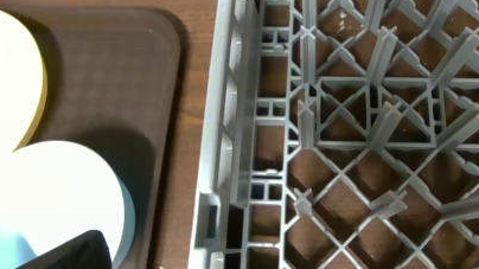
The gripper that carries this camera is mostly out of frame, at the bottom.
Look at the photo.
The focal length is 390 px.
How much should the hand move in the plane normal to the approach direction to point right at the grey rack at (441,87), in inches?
Right: 4.7 in, then down: 1.3 in
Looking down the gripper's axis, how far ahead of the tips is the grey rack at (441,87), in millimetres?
223 mm
